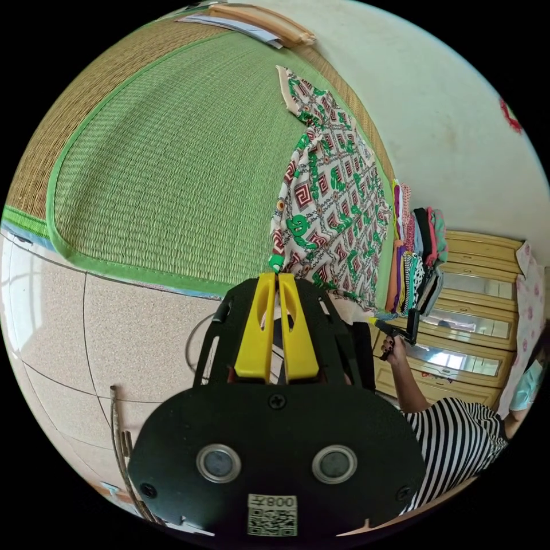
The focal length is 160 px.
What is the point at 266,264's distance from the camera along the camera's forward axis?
0.263m

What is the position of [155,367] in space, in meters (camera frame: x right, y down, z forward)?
(-0.720, 0.509, 0.685)

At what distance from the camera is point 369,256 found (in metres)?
0.590

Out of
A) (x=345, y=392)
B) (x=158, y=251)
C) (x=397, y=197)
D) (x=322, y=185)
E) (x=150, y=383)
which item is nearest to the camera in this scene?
(x=345, y=392)

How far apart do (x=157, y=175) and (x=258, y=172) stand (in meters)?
0.159

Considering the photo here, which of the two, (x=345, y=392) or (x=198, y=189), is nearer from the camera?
(x=345, y=392)

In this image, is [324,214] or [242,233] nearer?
[242,233]

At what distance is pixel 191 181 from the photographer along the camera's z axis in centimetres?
16.9

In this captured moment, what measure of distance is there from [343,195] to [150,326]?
1034 mm

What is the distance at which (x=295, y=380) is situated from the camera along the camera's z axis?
6.1cm

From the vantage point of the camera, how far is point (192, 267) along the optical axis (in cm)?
18.7

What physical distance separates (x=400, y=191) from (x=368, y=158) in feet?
2.256

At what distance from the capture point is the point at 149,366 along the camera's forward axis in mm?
660

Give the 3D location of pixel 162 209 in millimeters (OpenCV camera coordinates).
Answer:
(-140, -85, 152)

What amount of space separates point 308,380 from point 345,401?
20 millimetres

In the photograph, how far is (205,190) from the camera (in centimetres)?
18.4

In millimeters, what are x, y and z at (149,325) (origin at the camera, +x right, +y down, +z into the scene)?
(-688, 238, 665)

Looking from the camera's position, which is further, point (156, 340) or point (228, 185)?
point (156, 340)

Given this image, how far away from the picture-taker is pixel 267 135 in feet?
0.769

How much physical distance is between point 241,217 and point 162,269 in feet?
0.433

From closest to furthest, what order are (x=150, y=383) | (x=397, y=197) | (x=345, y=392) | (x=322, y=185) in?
(x=345, y=392)
(x=322, y=185)
(x=150, y=383)
(x=397, y=197)

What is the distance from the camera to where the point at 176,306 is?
2.516ft

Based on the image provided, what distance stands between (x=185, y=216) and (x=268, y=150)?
0.199 m
